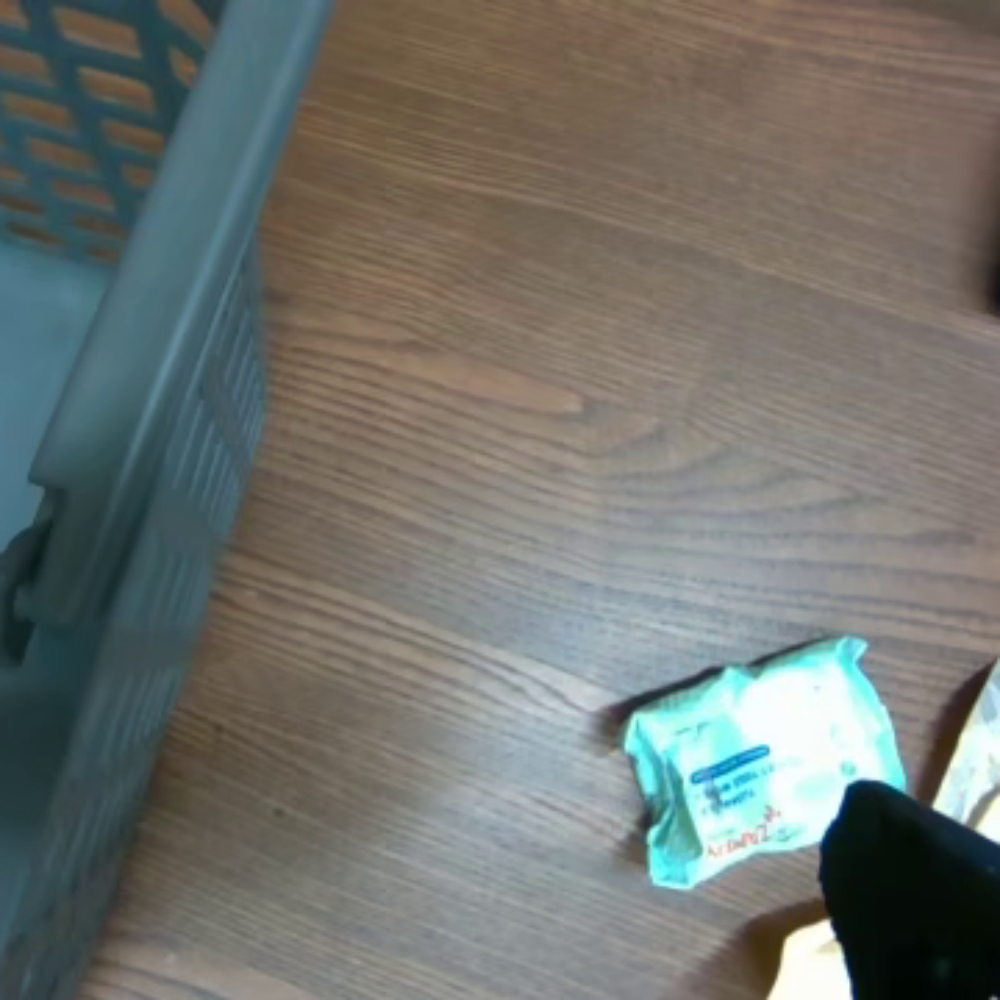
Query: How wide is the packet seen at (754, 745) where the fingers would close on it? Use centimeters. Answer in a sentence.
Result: The estimated width of the packet seen at (754, 745) is 10.5 centimeters.
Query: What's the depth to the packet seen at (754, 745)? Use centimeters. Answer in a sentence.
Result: The packet seen at (754, 745) lies at roughly 36.6 centimeters from the camera.
